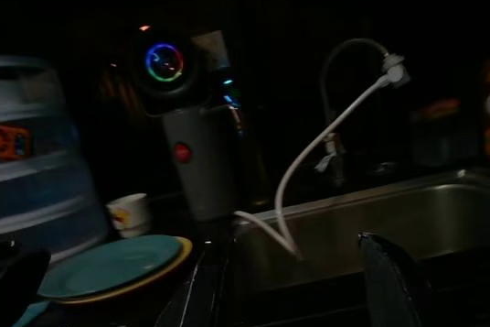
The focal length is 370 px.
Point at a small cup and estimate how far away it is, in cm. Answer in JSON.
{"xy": [129, 213], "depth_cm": 79.7}
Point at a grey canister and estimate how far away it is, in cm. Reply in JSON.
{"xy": [203, 171], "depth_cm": 77.6}
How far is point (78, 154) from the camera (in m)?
0.823
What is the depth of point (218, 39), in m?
0.838
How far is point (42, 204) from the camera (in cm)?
74.7
